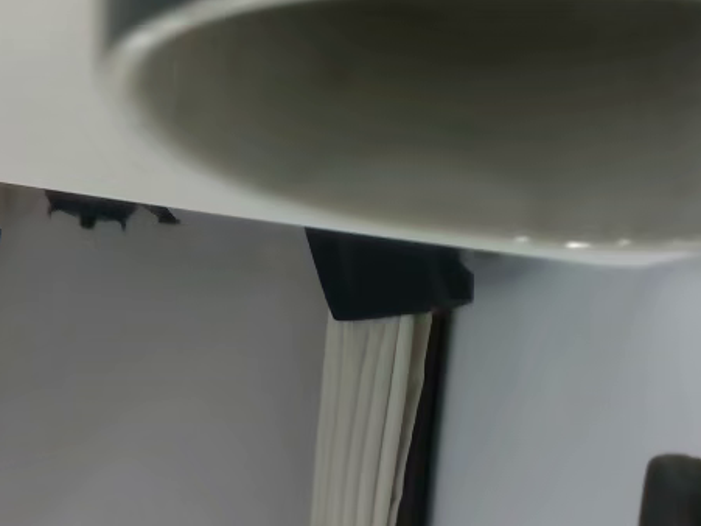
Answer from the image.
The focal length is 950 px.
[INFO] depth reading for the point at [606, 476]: 76 cm
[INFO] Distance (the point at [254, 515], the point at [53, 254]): 52 cm
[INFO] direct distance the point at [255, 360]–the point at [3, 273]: 42 cm
